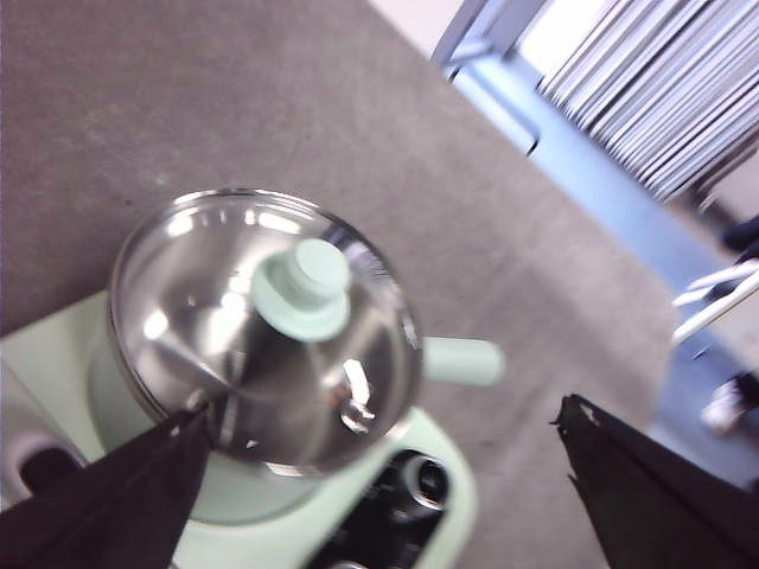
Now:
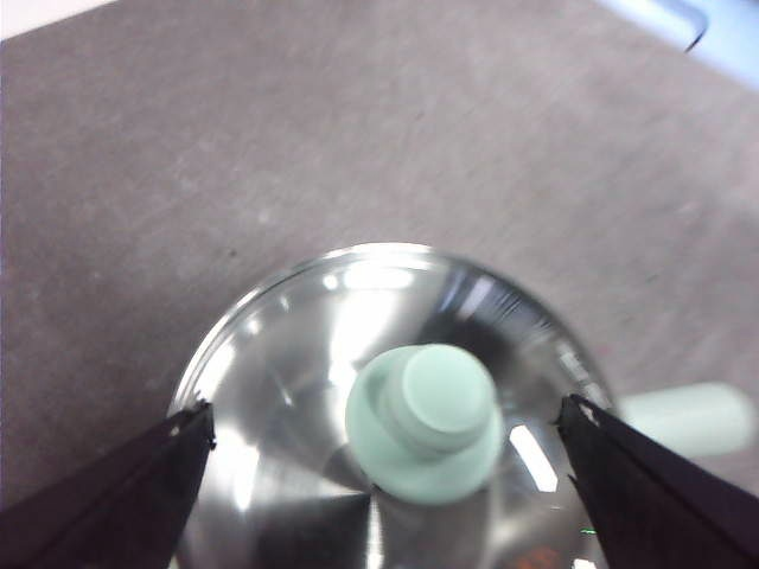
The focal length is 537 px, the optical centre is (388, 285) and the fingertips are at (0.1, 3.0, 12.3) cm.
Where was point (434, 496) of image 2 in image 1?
[301, 332]
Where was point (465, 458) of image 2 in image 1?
[323, 314]
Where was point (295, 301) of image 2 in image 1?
[212, 218]
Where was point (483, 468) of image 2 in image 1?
[333, 325]
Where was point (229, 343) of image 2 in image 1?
[160, 232]
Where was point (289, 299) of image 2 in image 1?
[208, 215]
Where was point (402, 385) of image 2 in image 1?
[296, 254]
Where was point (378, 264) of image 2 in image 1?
[277, 208]
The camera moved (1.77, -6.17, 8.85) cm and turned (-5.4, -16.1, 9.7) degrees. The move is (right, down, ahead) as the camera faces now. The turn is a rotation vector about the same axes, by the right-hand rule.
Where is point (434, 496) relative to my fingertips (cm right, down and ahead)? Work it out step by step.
Match in image 1: (301, 332)
Lens distortion: small
Corrected for the turn = (301, 332) rotated by (5.4, 16.1, -9.7) degrees = (457, 282)
Disparity in y = 282 - 496 = -214 px
Pixels from centre = 282 - 285 = -3 px
Depth = (focal length · move down - pixels from centre · move ahead) / disparity = (537 · (-6.17) - (-3) · 8.85) / (-214) = (-3313.29 - (-26.55)) / (-214) = -3286.74 / (-214) = 15.4 cm
Right of the camera = (x - centre x) · depth / focal length = (434 - 388) · 15.4 / 537 = 1.3 cm
Down from the camera = (y - centre y) · depth / focal length = (496 - 285) · 15.4 / 537 = 6.1 cm
From the fingertips = (right, down, depth) - fingertips = (1.3, 6.1, 15.4) - (0.1, 3.0, 12.3) = (1.2, 3.1, 3.1) cm
Between the fingers? no
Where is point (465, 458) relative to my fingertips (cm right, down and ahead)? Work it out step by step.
Match in image 1: (323, 314)
Lens distortion: small
Corrected for the turn = (323, 314) rotated by (5.4, 16.1, -9.7) degrees = (476, 261)
Disparity in y = 261 - 458 = -197 px
Pixels from centre = 261 - 285 = -24 px
Depth = (focal length · move down - pixels from centre · move ahead) / disparity = (537 · (-6.17) - (-24) · 8.85) / (-197) = (-3313.29 - (-212.4)) / (-197) = -3100.89 / (-197) = 15.7 cm
Right of the camera = (x - centre x) · depth / focal length = (465 - 388) · 15.7 / 537 = 2.3 cm
Down from the camera = (y - centre y) · depth / focal length = (458 - 285) · 15.7 / 537 = 5.1 cm
From the fingertips = (right, down, depth) - fingertips = (2.3, 5.1, 15.7) - (0.1, 3.0, 12.3) = (2.2, 2.1, 3.4) cm
Between the fingers? no
